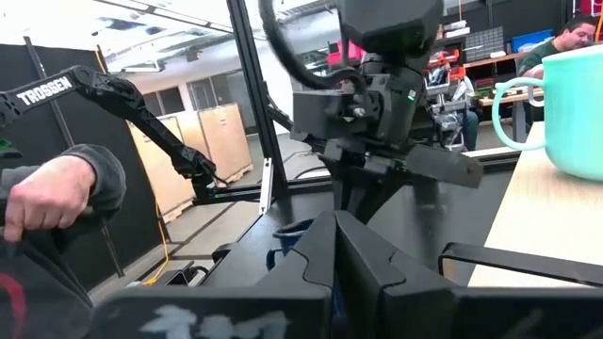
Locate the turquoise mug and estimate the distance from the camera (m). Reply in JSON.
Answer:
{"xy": [570, 112], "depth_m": 0.207}

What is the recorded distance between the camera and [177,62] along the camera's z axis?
4676 millimetres

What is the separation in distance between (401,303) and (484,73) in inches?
158.88

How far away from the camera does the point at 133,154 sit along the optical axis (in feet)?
8.910

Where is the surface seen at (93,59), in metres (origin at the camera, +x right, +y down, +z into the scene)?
(-1.746, -0.923, 2.502)

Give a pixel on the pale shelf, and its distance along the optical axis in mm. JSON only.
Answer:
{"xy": [528, 226], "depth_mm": 186}

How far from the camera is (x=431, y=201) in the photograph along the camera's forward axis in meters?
0.569

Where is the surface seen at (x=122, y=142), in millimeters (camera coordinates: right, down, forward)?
(-1587, -244, 2638)

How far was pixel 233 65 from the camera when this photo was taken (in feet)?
15.134

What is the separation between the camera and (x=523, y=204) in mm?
212

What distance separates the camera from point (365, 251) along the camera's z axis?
0.072m

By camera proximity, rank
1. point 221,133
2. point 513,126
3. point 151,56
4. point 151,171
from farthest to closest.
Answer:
1. point 151,56
2. point 221,133
3. point 151,171
4. point 513,126

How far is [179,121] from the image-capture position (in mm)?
3368

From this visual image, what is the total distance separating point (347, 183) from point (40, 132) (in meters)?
2.646

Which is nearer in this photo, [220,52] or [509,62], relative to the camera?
[509,62]

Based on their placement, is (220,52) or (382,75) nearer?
(382,75)

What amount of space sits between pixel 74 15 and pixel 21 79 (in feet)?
6.377

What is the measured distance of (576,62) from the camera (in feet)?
0.638

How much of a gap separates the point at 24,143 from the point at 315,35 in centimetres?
377.6
